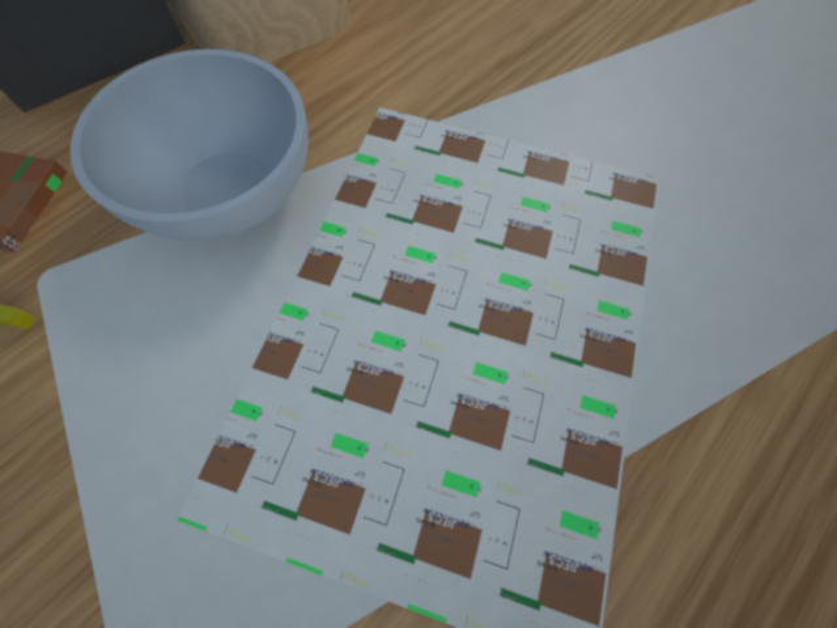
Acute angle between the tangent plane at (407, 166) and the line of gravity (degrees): 90
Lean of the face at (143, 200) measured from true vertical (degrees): 40
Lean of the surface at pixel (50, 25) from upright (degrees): 0
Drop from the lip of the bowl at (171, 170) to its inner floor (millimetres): 51
